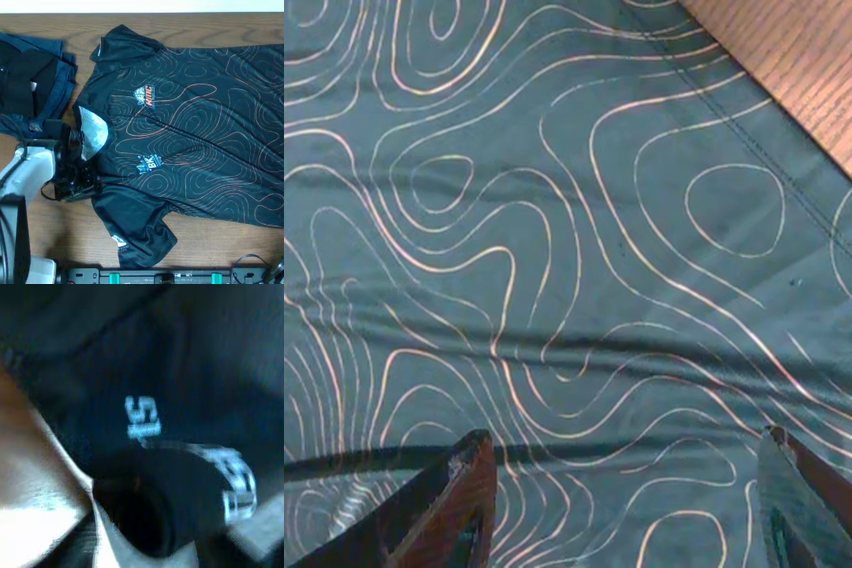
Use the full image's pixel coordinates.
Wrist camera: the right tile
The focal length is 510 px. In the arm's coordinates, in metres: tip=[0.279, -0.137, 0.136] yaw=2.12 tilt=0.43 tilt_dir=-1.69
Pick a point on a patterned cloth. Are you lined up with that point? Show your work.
Patterned cloth: at (518, 237)
Going straight down, the gripper lands at: (735, 306)
Offset right in the image ≈ -0.112 m
Offset up in the image ≈ 0.028 m
Image right, in the arm's axes = (cos(yaw), sin(yaw)) = (cos(2.12), sin(2.12)) = (-0.522, 0.853)
Image up, in the arm's axes = (-sin(yaw), cos(yaw)) = (-0.853, -0.522)
Move = offset right * image right + offset up * image up = -0.112 * (-0.522, 0.853) + 0.028 * (-0.853, -0.522) = (0.035, -0.110) m
Target = tip + move = (0.279, -0.137) + (0.035, -0.110) = (0.314, -0.247) m
Length of the move = sqrt(0.035^2 + (-0.110)^2) = 0.115 m
Lined up (within 0.02 m)? 0.115 >= 0.02, so no
